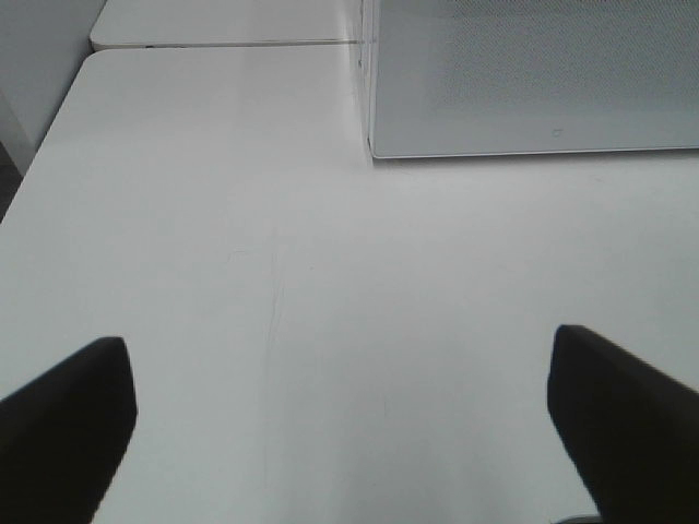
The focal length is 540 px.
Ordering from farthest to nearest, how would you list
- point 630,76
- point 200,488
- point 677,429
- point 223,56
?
point 223,56
point 630,76
point 200,488
point 677,429

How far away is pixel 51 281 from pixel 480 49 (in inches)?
16.08

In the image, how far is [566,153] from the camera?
0.548 meters

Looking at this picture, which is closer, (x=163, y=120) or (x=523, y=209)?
(x=523, y=209)

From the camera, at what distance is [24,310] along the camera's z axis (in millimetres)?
439

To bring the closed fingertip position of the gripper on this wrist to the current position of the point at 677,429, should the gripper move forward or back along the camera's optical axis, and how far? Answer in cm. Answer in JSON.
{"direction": "back", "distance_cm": 4.1}

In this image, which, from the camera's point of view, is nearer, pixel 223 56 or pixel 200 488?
pixel 200 488

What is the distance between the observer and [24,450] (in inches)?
3.22

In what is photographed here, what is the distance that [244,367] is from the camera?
403 mm

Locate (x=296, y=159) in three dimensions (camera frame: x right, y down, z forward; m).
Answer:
(-0.053, -0.082, 0.561)

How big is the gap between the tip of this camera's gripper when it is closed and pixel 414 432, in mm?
271

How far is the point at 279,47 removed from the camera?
0.712 metres

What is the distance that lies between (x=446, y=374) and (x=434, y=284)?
8.3cm

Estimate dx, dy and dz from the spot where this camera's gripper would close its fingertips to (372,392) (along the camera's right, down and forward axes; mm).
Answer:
(18, 79, 267)

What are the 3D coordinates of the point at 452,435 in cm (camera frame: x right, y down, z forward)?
(7.1, 13.3, 36.7)

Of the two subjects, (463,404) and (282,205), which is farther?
(282,205)

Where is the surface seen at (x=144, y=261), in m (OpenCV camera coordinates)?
(-0.177, 0.020, 0.472)

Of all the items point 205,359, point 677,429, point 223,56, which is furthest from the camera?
point 223,56

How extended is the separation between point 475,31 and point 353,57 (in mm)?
277

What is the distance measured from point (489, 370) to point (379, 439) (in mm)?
98

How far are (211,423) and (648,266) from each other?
0.374 meters

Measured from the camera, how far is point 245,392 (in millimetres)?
390

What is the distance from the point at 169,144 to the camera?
580mm

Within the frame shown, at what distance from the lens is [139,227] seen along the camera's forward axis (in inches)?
19.66

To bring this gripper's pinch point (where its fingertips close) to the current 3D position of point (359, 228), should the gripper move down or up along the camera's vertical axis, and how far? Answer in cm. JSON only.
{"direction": "up", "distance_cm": 4.1}

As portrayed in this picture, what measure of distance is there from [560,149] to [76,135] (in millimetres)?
509

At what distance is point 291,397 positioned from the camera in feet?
1.267
